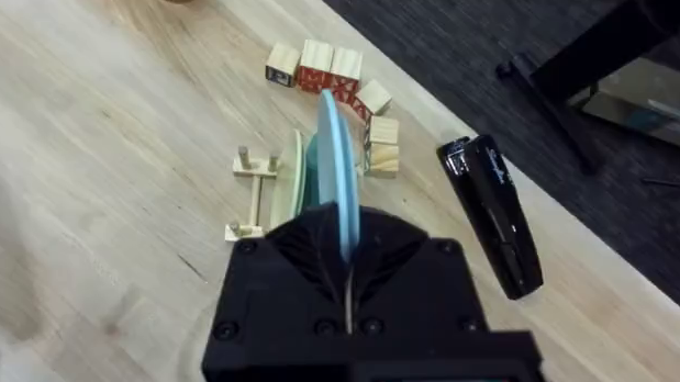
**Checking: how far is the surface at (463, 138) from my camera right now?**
about 45.2 centimeters

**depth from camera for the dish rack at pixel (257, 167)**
about 40.2 centimeters

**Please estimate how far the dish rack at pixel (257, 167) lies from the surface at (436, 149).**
about 20.2 centimeters

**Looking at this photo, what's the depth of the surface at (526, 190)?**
about 46.6 centimeters

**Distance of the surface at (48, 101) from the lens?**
about 39.7 centimeters

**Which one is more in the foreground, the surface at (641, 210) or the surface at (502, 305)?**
the surface at (502, 305)

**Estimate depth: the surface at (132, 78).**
about 41.6 centimeters

